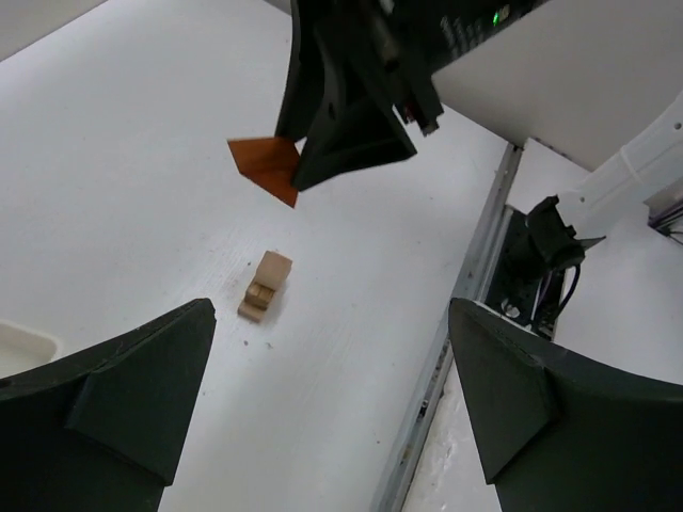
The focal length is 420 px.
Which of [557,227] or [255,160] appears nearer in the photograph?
[255,160]

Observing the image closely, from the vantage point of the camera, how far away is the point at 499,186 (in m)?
0.724

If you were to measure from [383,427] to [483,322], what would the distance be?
41.1 centimetres

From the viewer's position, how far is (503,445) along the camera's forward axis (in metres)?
0.097

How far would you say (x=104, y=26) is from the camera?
0.641 m

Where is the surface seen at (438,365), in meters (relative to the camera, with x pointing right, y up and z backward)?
(0.120, -0.133, -0.538)

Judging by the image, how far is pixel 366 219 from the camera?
0.612 m

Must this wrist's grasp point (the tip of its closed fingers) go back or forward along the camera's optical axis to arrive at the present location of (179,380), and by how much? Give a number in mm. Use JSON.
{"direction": "back", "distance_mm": 31}

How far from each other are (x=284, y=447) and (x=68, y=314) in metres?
0.274

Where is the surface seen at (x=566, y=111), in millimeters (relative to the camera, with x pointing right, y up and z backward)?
(396, 269, -739)

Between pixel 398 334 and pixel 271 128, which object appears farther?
pixel 271 128

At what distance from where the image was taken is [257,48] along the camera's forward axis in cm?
71.1

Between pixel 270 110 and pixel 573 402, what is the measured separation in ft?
2.173

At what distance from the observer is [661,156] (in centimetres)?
40.6

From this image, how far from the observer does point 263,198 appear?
0.579m

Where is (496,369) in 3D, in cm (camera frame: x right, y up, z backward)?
(3.7, -2.6, -10.1)

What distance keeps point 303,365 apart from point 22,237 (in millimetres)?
352

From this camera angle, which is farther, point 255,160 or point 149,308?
point 149,308

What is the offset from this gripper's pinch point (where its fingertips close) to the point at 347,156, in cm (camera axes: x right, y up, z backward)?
(0.7, 7.7, -9.1)

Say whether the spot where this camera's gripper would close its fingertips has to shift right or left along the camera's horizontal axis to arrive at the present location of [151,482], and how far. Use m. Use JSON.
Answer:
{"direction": "left", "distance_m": 0.042}

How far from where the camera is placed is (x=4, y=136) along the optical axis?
51.7 cm

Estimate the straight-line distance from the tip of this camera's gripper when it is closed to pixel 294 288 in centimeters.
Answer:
38.8

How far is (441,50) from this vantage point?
191mm

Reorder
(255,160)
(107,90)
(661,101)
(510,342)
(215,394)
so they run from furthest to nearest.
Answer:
(661,101) > (107,90) > (215,394) > (255,160) > (510,342)

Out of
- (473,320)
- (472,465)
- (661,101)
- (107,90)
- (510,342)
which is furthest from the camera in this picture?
(661,101)

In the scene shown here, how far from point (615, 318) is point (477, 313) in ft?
2.186

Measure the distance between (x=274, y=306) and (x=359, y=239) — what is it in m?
0.158
